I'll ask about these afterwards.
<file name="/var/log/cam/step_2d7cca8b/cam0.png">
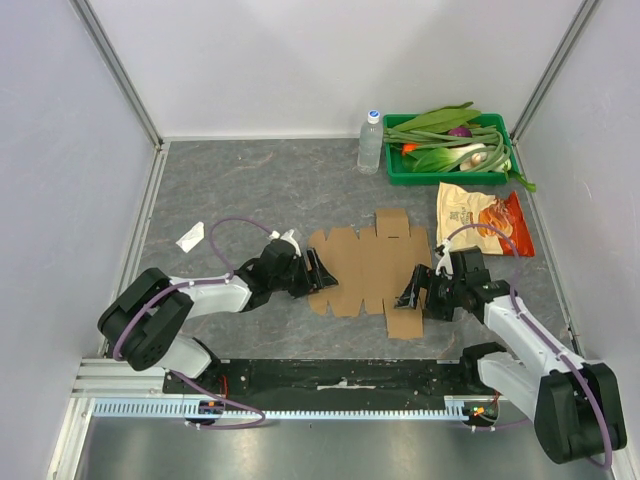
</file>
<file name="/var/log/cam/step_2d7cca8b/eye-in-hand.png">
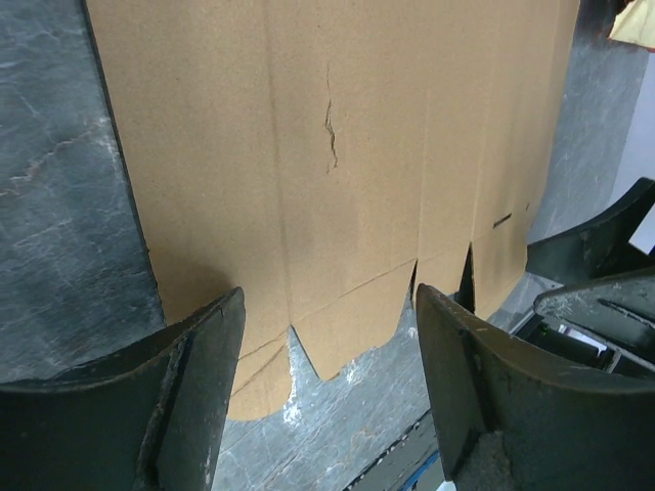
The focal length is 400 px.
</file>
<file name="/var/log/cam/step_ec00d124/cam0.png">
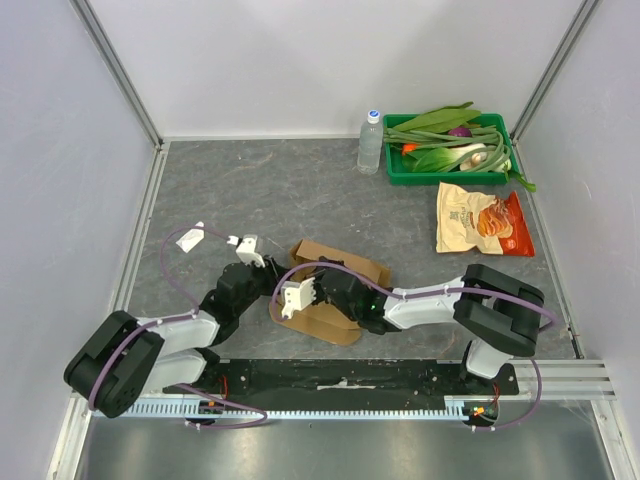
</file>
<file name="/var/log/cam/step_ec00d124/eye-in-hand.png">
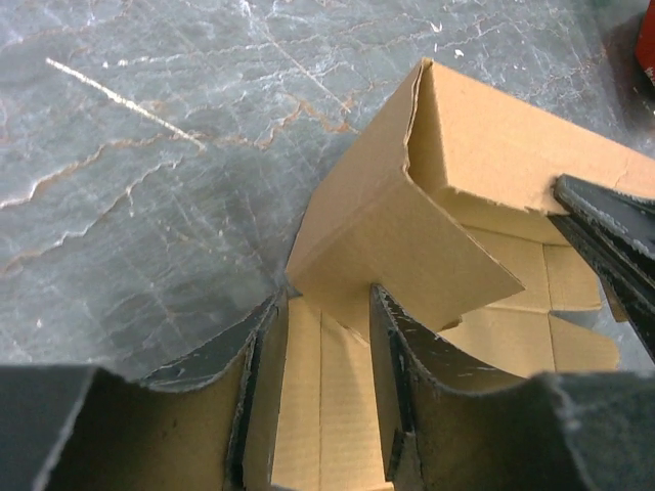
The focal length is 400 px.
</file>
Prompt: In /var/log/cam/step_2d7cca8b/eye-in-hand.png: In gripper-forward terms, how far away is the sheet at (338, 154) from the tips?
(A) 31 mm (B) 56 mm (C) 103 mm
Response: (B)

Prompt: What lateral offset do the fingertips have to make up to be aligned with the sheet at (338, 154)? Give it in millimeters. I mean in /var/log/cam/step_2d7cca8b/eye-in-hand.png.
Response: 5 mm right

